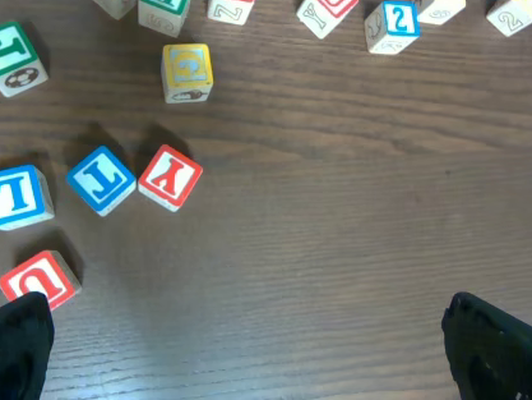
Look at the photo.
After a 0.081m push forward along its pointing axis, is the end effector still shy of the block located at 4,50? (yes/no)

Yes

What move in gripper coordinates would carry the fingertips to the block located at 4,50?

Left 143mm; up 28mm; forward 182mm

